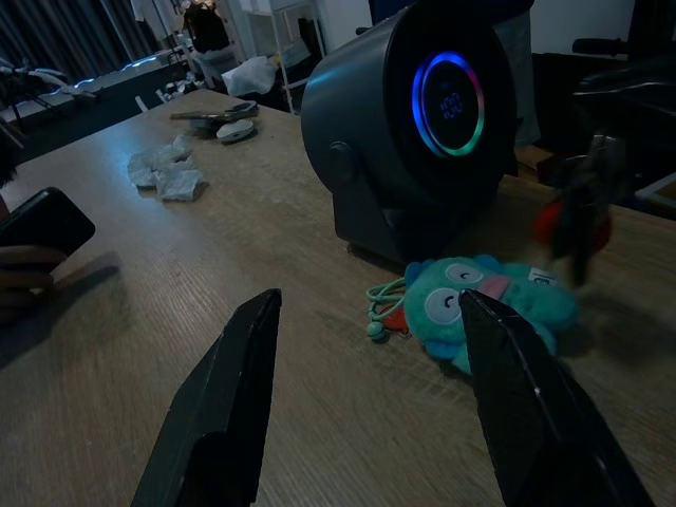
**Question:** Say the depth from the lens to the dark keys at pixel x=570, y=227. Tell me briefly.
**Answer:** Somewhere near 21.2 centimeters.

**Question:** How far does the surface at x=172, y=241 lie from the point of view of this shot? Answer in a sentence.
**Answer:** The camera is 45.0 centimeters from the surface at x=172, y=241.

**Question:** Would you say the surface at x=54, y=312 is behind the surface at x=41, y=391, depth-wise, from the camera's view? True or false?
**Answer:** True

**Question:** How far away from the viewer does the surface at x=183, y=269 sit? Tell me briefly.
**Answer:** 40.4 centimeters or so.

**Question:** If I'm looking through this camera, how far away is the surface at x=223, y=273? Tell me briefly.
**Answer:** 38.3 centimeters or so.

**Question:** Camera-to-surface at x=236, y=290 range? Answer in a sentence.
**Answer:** The depth is 35.9 centimeters.

